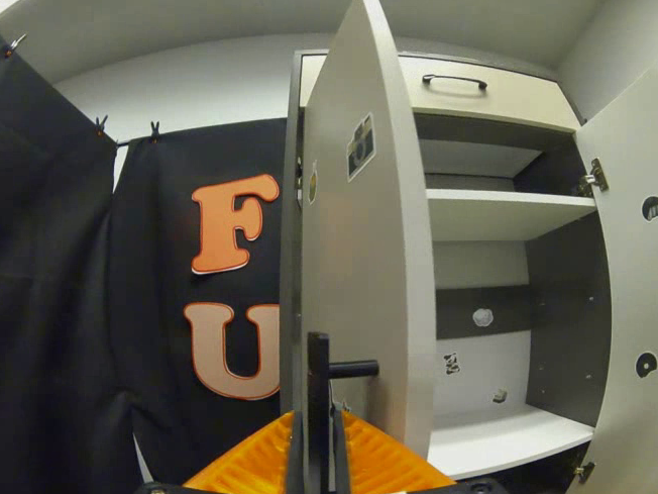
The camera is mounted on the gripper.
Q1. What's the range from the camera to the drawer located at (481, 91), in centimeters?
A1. 39.8 cm

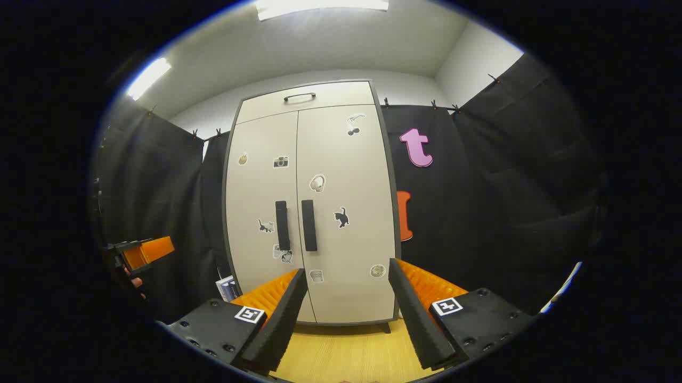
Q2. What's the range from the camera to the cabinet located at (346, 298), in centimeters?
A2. 42.0 cm

